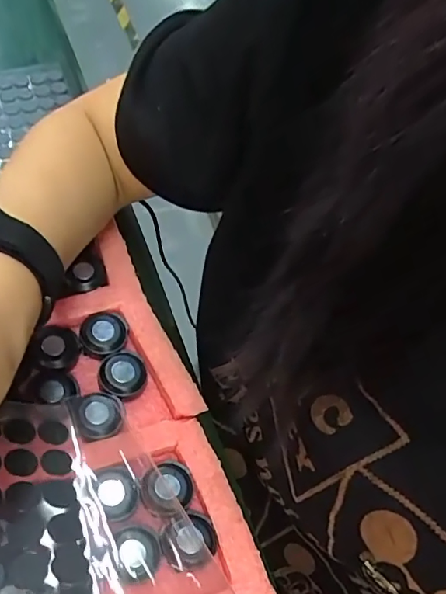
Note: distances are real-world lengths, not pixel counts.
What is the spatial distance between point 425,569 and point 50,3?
1.919 ft

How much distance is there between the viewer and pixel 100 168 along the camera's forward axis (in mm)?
306

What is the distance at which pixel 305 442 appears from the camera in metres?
0.24

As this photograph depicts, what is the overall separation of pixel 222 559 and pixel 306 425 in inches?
3.22

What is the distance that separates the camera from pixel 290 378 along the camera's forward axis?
0.23m

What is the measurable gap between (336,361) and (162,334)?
12.5 centimetres

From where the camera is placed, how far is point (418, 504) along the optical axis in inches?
7.75

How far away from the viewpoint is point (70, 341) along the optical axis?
29.2cm

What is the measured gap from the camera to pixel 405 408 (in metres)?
0.20

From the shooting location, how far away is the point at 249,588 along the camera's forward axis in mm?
229

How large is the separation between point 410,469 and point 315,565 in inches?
5.35

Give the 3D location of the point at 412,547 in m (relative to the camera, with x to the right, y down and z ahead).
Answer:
(0.075, 0.101, 0.195)

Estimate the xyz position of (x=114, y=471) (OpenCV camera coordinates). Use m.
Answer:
(-0.059, 0.096, 0.249)

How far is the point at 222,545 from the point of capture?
0.785ft

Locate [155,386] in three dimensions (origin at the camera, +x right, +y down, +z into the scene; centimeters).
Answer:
(-4.2, 5.6, 29.6)

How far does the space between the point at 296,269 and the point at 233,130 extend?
7.8 cm

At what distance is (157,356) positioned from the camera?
0.30 m
